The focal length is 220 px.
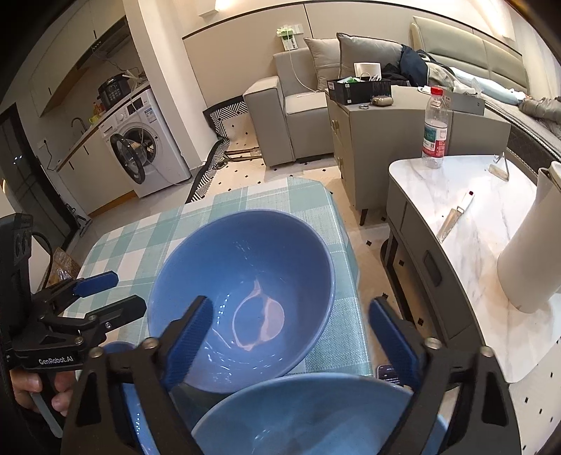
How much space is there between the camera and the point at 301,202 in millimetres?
337

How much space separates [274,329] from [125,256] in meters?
0.388

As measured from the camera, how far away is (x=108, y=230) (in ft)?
4.794

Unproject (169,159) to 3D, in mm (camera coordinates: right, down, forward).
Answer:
(-924, -636, 1363)

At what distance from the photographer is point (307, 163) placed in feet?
4.180

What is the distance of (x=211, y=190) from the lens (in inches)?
52.11

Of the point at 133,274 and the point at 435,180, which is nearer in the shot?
the point at 133,274

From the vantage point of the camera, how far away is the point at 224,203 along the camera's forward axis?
0.385m

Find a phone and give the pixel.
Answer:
(387, 372)

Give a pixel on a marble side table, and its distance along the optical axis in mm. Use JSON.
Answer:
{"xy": [456, 174], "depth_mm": 435}

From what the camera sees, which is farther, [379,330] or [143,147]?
[143,147]

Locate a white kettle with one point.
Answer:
[529,252]

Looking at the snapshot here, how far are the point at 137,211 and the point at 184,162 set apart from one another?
1.991ft

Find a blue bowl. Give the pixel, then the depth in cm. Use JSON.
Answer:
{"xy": [245, 266], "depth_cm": 23.2}

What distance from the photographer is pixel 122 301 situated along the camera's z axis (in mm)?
122

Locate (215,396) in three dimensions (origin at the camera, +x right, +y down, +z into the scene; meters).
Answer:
(-0.080, 0.165, 0.175)

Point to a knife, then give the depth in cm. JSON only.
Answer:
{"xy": [452, 216], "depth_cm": 35.0}

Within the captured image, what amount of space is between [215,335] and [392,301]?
1.976 ft

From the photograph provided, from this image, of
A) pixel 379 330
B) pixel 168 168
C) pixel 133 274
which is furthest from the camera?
pixel 168 168

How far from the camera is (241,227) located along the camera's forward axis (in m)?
0.219

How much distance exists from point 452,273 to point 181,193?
1.654 meters

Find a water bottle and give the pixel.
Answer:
(435, 126)

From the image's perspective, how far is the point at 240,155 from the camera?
62.61 inches
